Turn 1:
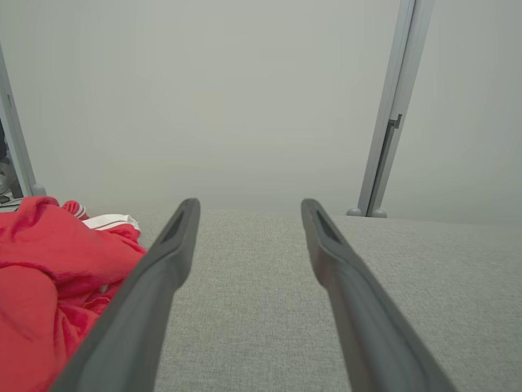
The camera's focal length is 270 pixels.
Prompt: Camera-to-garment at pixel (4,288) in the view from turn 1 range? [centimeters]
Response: The garment at pixel (4,288) in the view from turn 1 appears at a camera distance of 18.0 cm.

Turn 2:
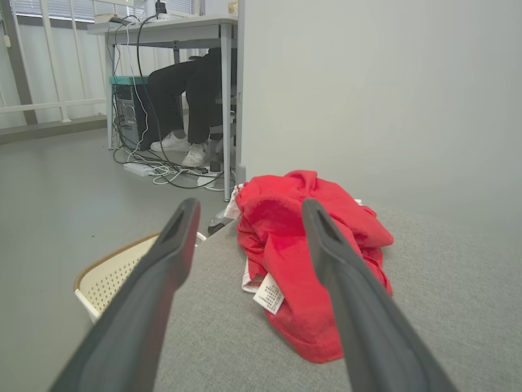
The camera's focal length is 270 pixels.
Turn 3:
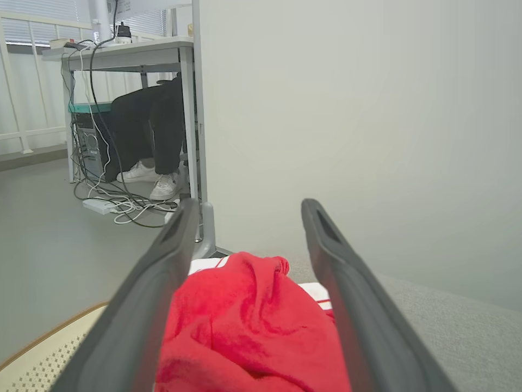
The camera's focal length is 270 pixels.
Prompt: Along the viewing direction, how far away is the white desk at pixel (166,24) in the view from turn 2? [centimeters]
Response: Measured from the camera, the white desk at pixel (166,24) in the view from turn 2 is 110.5 cm away.

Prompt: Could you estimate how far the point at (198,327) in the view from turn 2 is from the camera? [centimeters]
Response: The distance between the camera and the point at (198,327) in the view from turn 2 comes out to 25.3 cm.

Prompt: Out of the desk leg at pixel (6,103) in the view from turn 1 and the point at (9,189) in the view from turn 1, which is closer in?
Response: The nearer to the camera, of the desk leg at pixel (6,103) in the view from turn 1 and the point at (9,189) in the view from turn 1, is the desk leg at pixel (6,103) in the view from turn 1.

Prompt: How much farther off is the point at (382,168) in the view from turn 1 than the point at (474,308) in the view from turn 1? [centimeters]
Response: The extra depth of the point at (382,168) in the view from turn 1 over the point at (474,308) in the view from turn 1 is 43.5 cm.

